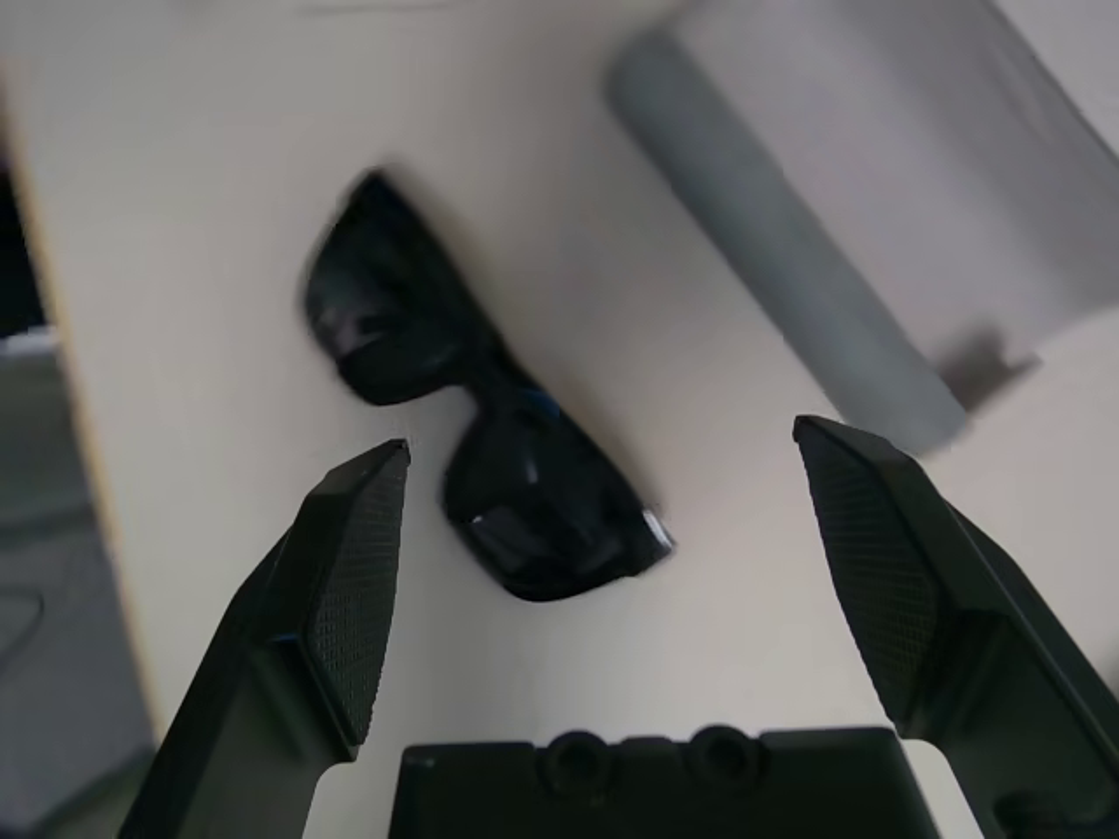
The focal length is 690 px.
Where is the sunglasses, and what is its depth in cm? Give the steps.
Position in the image: (472, 451)
Opposite edges: (327, 233), (603, 585)
Apparent span = sqrt((603 - 327)^2 + (585 - 233)^2) = 447 px
True span: about 13.6 cm
Depth = focal length * true span / apparent span = 690 * 13.6 / 447 = 21.0 cm
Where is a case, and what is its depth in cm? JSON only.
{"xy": [873, 243], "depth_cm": 23.1}
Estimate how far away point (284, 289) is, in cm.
22.0
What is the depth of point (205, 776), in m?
0.07
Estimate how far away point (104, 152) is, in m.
0.22
